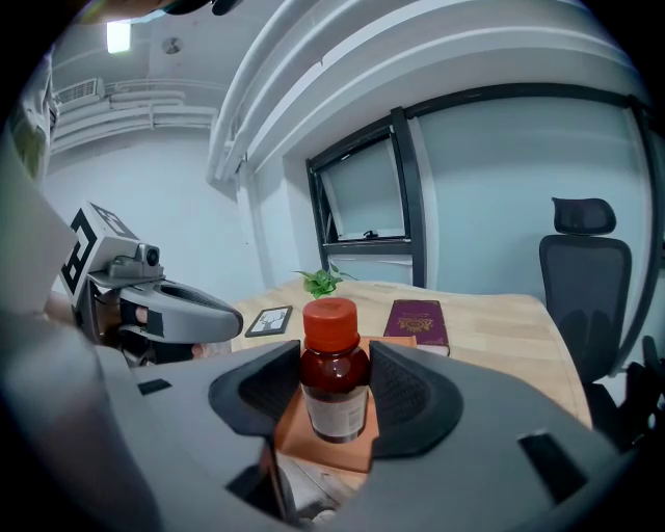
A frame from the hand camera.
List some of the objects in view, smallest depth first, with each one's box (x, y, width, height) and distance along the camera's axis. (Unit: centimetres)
1. maroon passport book: [384, 299, 64, 47]; 39.7 cm
2. green potted plant: [296, 265, 61, 34]; 59.1 cm

